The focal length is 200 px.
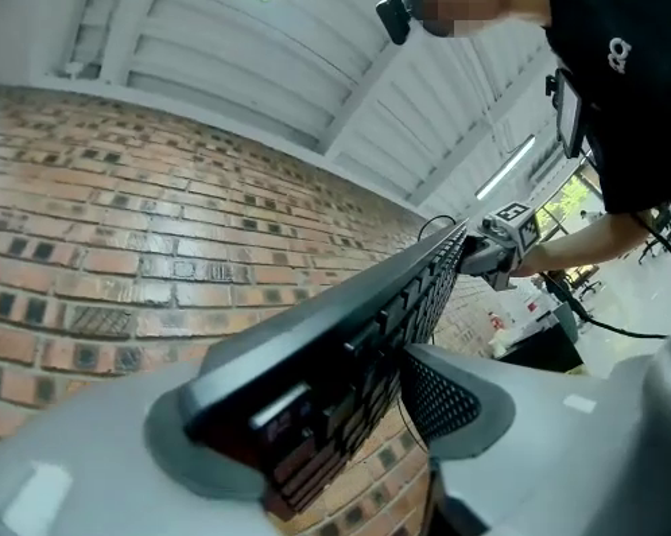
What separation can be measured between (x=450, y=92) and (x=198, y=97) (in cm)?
221.9

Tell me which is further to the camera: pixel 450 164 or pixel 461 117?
pixel 450 164

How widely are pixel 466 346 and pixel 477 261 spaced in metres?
0.803

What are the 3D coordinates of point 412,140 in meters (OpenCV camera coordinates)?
(0.820, -1.333, 1.823)

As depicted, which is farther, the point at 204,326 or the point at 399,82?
the point at 399,82

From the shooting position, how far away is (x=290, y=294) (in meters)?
0.512

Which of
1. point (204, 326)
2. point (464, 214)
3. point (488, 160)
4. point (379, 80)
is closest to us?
point (204, 326)

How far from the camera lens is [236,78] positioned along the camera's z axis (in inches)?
36.63

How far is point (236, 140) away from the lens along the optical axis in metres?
0.840

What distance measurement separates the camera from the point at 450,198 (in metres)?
2.980

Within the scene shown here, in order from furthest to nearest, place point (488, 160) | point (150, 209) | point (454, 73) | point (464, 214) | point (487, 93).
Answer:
point (464, 214), point (488, 160), point (487, 93), point (454, 73), point (150, 209)

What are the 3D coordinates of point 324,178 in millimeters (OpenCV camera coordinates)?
(-71, -541, 1157)

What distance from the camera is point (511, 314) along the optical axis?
1.382 metres

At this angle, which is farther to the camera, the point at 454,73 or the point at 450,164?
the point at 450,164

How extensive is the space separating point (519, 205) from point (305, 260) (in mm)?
555

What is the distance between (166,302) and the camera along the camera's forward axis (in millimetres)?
321

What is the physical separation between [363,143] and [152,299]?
76.57 inches

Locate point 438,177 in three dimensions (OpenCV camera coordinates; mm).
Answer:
(1329, -1152, 2286)

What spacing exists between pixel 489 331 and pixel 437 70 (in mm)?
2225

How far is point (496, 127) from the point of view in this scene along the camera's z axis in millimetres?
1768

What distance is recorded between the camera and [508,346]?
88.5 centimetres

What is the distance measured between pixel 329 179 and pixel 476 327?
1.303 metres

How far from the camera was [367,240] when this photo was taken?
0.953m
